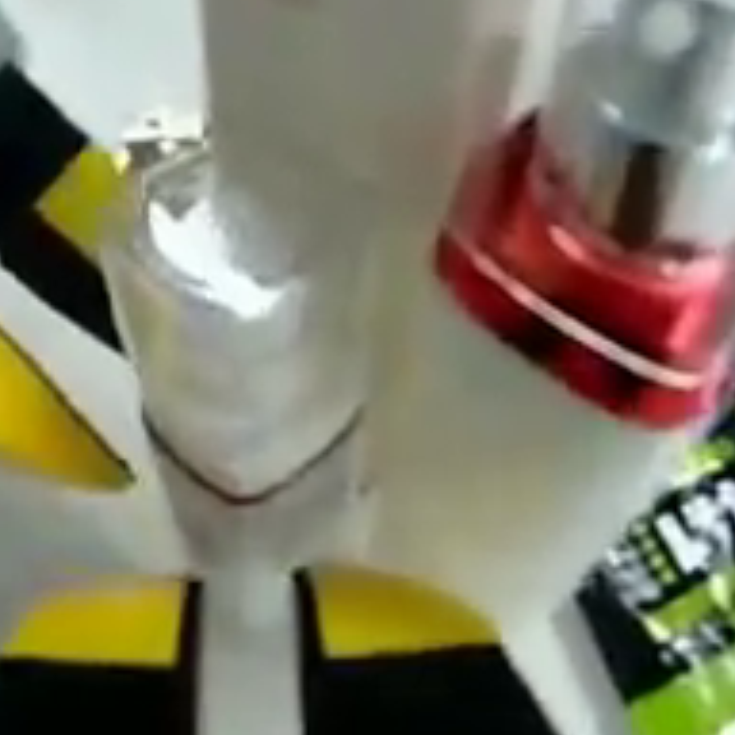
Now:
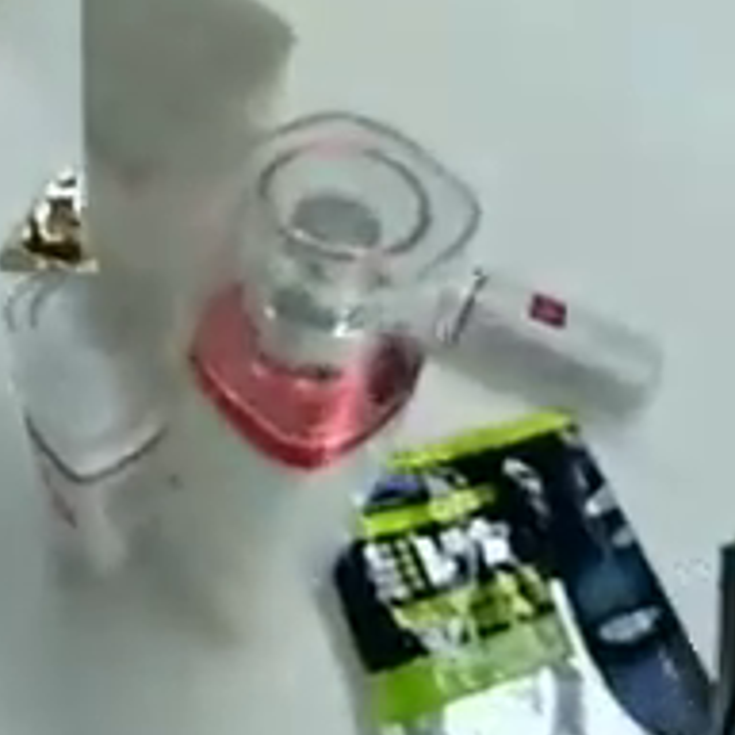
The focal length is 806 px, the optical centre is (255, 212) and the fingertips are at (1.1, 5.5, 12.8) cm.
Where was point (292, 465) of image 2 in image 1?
[623, 406]
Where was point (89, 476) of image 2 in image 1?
[251, 494]
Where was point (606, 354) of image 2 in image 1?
out of view
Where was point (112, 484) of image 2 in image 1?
[282, 503]
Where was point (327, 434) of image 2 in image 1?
[693, 350]
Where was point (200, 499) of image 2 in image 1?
[420, 502]
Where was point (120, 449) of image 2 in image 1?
[305, 444]
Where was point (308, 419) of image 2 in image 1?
[658, 327]
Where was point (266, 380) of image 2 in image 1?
[583, 268]
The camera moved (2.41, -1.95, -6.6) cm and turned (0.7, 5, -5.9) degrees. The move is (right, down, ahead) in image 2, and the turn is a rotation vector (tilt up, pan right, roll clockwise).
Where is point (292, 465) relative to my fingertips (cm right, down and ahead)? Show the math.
Same point in image 1: (623, 406)
Lens distortion: too large to triangulate
Depth by eye ≈ 14.2 cm
Right of the camera ≈ 0.7 cm
Down from the camera ≈ 4.6 cm
From the fingertips = (right, down, depth) - fingertips = (0.7, 4.6, 14.2) - (1.1, 5.5, 12.8) = (-0.4, -0.9, 1.4) cm
Is that point where the fingertips would close? maybe
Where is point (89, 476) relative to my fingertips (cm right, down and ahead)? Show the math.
Same point in image 1: (251, 494)
Lens distortion: too large to triangulate
Depth by eye ≈ 17.5 cm
Right of the camera ≈ -3.8 cm
Down from the camera ≈ 6.1 cm
From the fingertips = (right, down, depth) - fingertips = (-3.8, 6.1, 17.5) - (1.1, 5.5, 12.8) = (-4.9, 0.6, 4.7) cm
Is that point where the fingertips would close? no
